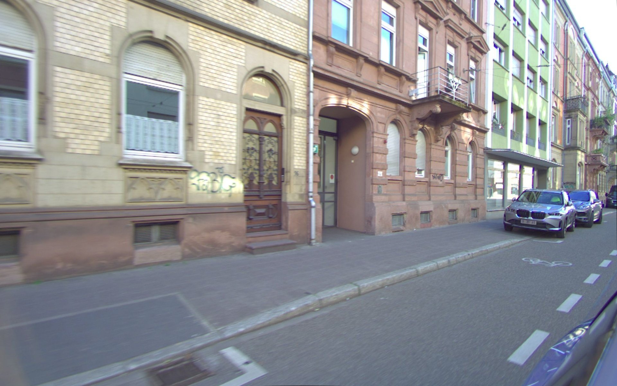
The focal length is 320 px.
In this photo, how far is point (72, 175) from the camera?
16.4 ft

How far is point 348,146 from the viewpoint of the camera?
10.9 metres

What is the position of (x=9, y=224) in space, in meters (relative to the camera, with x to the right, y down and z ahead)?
(-4.11, 0.47, 4.44)

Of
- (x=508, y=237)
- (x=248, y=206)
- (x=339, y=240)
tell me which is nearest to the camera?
(x=248, y=206)

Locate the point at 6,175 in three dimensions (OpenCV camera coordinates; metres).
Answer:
(-4.23, -0.19, 4.53)

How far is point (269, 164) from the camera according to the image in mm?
7765

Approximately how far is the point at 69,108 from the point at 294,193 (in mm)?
4711

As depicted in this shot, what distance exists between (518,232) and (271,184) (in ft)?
30.6

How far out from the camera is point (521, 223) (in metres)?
11.3

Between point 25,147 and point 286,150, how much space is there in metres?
4.84

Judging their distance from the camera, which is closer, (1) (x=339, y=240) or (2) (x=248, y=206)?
(2) (x=248, y=206)

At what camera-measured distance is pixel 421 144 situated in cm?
1230

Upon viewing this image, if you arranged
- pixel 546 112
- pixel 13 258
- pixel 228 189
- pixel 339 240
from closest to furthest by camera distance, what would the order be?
pixel 13 258, pixel 228 189, pixel 339 240, pixel 546 112

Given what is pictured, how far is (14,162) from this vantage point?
4574 mm

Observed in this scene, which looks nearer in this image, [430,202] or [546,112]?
[430,202]

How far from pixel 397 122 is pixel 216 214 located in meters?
7.42

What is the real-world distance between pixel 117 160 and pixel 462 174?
13391 millimetres

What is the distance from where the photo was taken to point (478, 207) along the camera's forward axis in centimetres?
1518

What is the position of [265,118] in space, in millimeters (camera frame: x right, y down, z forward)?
(-926, -1626, 7591)

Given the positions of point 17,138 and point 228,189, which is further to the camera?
point 228,189

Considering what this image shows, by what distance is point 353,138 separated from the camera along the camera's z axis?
10.7 metres

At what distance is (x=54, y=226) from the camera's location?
15.6 feet

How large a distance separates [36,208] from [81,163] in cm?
87
